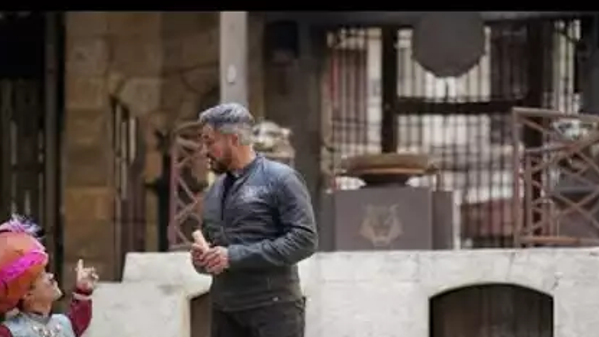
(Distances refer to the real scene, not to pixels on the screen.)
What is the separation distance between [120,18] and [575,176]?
624 centimetres

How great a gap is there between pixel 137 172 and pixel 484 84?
4.15 metres

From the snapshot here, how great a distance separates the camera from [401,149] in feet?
61.4

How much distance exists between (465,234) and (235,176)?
1198cm

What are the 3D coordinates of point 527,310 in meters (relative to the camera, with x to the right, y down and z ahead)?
(1.13, 0.70, 9.77)

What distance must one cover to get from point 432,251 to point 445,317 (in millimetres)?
352

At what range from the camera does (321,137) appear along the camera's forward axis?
16.5 m

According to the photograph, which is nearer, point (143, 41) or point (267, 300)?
point (267, 300)

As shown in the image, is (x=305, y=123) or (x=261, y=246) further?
(x=305, y=123)

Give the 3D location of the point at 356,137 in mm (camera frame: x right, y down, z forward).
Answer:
(535, -292, 18622)

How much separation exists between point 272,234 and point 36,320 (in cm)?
93

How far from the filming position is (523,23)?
57.0 feet

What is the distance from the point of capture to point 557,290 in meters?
9.53

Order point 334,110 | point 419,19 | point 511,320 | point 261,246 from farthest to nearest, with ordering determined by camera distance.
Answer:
point 334,110 > point 419,19 > point 511,320 > point 261,246

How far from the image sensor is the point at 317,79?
53.9ft

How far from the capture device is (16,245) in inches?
273

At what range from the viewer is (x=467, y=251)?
31.8 feet

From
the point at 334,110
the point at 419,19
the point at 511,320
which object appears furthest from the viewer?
the point at 334,110

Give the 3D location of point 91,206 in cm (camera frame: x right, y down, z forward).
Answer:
(-170, 31, 1608)

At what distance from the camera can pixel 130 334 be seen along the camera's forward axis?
32.0 ft

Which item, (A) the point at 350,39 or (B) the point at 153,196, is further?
(A) the point at 350,39

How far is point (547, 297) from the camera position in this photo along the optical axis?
9708mm

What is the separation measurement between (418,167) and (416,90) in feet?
28.4
